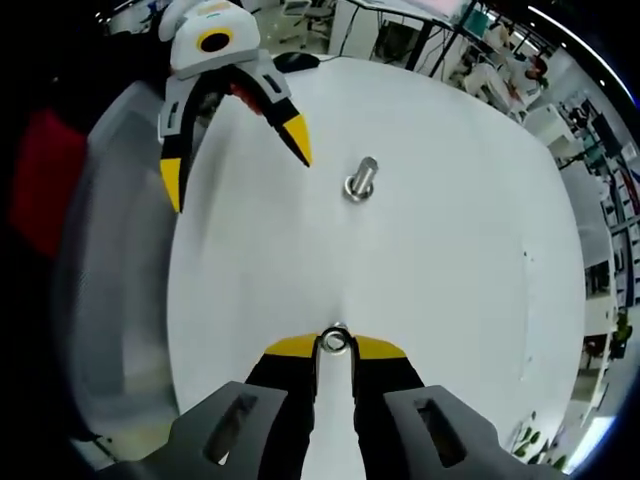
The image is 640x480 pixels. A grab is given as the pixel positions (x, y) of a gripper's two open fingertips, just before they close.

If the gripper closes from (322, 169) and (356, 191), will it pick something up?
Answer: No

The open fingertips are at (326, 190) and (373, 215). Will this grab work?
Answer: No

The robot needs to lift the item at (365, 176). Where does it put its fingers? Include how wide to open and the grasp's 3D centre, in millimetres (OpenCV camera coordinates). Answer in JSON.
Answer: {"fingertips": [[346, 172], [378, 187]], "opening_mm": 40, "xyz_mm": [40, -74, 231]}

